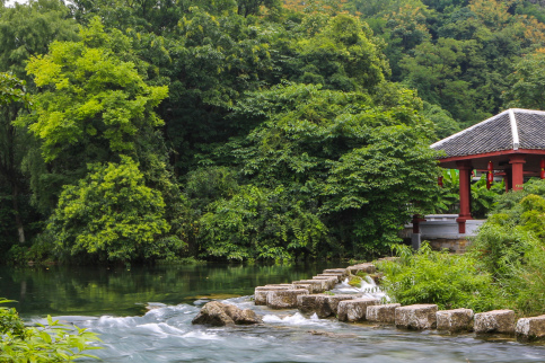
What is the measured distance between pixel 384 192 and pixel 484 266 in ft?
43.2

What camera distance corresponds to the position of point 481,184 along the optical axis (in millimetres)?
27215

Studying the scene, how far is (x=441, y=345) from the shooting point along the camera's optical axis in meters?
8.12

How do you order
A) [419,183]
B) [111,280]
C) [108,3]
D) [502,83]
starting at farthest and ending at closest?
[502,83], [108,3], [419,183], [111,280]

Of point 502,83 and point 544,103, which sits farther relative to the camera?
point 502,83

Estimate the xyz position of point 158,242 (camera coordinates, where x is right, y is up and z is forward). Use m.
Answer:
(-3.96, -2.16, 24.73)

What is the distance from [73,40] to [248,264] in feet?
36.0

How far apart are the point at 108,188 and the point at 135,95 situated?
363 cm

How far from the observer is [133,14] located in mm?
29819

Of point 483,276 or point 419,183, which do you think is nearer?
point 483,276

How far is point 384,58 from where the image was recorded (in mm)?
34276

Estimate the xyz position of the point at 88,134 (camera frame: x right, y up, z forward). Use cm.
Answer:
(-643, 160, 2531)

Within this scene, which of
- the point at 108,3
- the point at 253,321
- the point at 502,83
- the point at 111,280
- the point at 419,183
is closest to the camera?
the point at 253,321

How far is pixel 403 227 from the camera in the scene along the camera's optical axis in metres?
25.0

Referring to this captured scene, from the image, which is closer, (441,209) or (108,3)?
(441,209)

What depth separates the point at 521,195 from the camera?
1534 cm

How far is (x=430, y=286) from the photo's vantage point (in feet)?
33.5

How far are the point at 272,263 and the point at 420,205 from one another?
5560 millimetres

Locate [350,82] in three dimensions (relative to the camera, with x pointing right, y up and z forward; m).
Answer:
(3.19, 3.99, 29.52)

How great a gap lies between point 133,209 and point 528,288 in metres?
17.3

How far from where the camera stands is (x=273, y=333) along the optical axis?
30.9 ft

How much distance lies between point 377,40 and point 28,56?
16.8 metres

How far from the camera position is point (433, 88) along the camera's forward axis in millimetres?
39712
